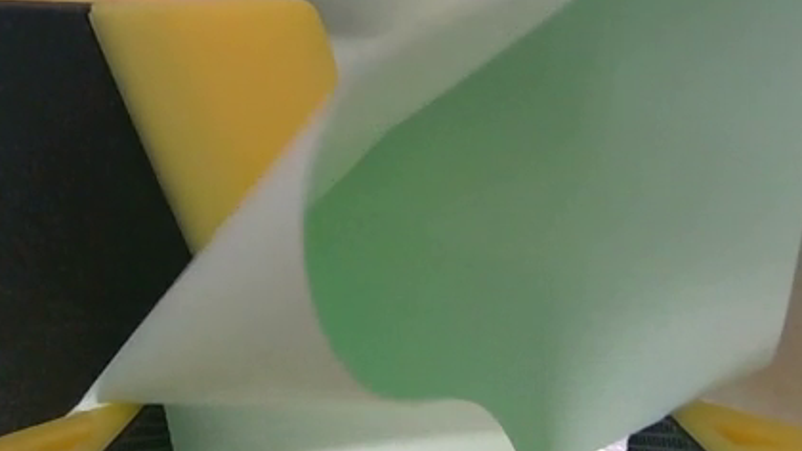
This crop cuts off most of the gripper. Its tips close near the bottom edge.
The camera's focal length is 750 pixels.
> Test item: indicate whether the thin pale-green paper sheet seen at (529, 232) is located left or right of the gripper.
Right, that's it.
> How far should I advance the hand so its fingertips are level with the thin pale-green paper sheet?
That'd be 1.1 cm.
